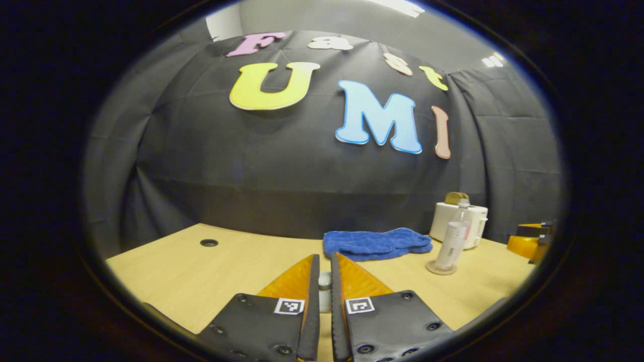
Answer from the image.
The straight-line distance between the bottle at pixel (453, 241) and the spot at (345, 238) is 33.6 cm.
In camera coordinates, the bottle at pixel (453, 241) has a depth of 25.4 cm.
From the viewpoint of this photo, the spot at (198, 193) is 46.5 cm away.
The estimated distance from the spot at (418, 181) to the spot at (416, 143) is 18.2 cm.
